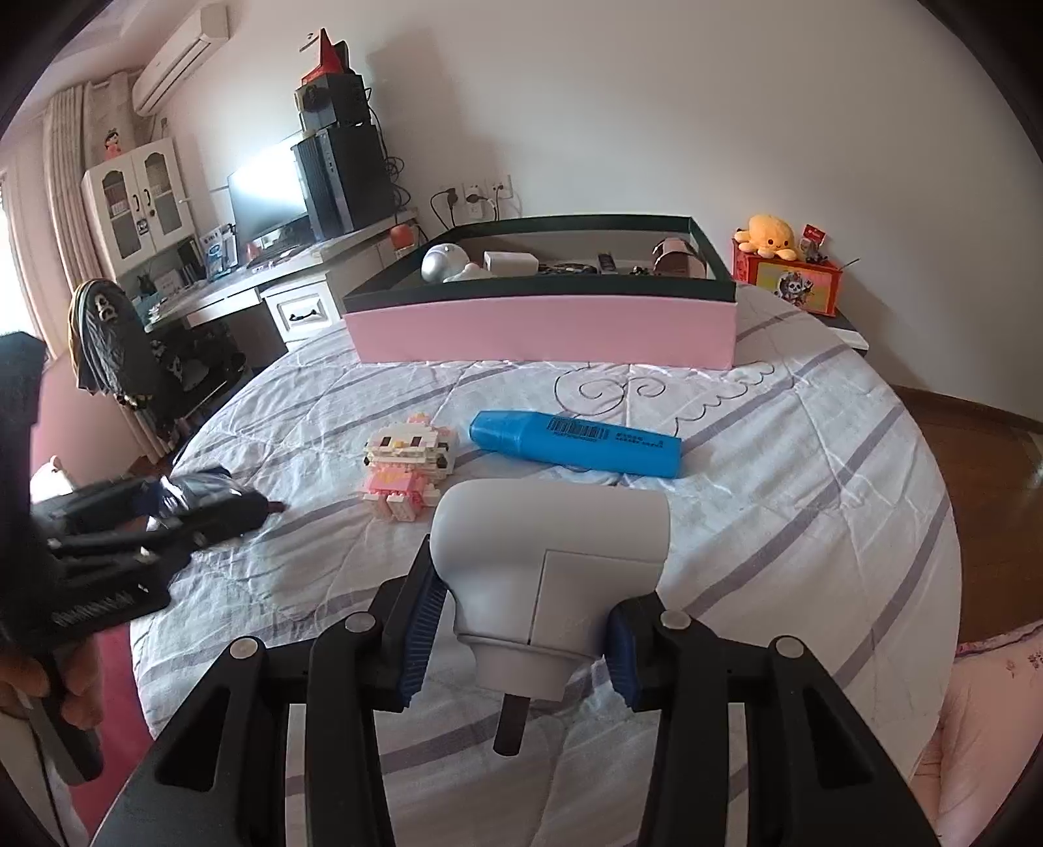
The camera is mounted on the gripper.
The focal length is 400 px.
Q1. With only the camera's flash lighting them and equally reflective surfaces, which should I tell someone will look dimmer, the orange plush or the grey elbow-shaped plug?
A1. the orange plush

Q2. If x runs from the photo's left edge rightward, is the orange plush's x minus the grey elbow-shaped plug's x positive?
A2. yes

Q3. Suppose the orange plush moved straight down the image without any sideways drift. Would it end up in the left half of the frame?
A3. no

Q4. A time-of-flight sensor at the camera times light round trips. Which gives the shorter round trip: the grey elbow-shaped plug or the orange plush?
A4. the grey elbow-shaped plug

